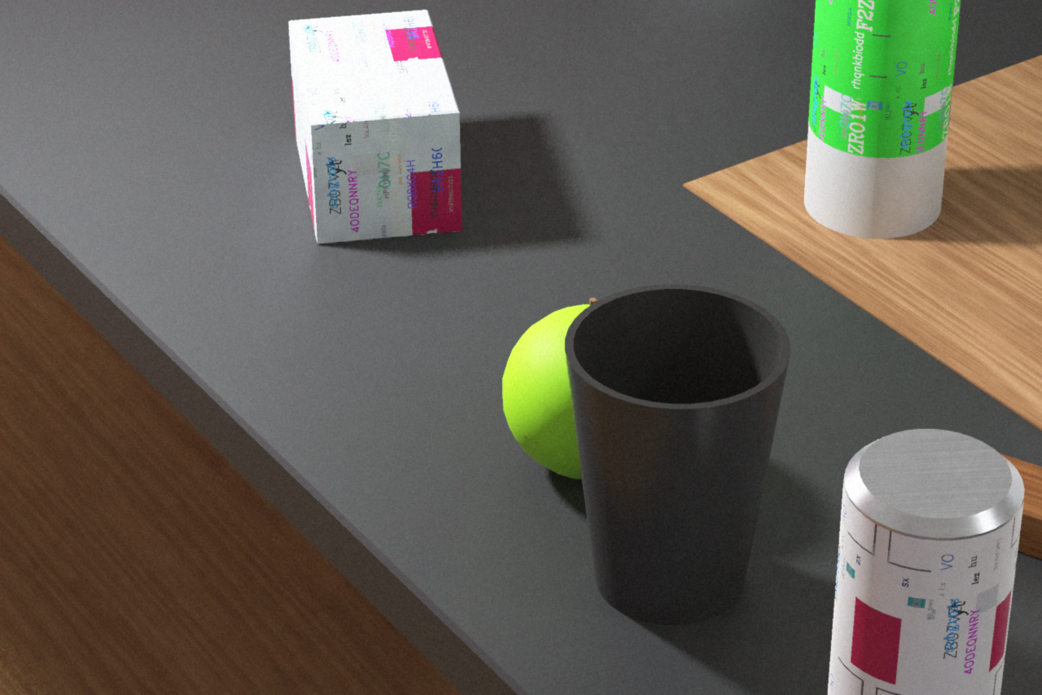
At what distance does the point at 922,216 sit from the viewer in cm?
116.5

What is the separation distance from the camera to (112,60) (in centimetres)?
130.9

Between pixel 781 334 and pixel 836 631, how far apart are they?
0.432ft

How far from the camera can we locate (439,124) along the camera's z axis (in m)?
1.14

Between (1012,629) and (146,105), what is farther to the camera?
(146,105)

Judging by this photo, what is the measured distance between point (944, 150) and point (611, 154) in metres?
0.16

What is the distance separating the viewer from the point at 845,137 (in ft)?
3.75

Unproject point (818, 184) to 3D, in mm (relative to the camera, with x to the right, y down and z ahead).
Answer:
(129, -71, 1167)

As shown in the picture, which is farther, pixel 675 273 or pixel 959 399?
pixel 675 273

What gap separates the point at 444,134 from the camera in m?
1.15

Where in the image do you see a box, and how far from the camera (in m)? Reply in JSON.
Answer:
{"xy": [375, 127], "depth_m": 1.137}

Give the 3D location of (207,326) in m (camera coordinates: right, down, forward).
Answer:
(-0.129, -0.009, 1.111)

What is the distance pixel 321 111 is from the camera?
1.14m

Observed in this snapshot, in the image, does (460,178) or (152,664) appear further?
(152,664)

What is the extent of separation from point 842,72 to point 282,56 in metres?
0.31

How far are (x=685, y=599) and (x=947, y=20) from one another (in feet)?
1.01

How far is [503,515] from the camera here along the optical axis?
39.48 inches

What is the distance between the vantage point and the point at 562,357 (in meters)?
0.99
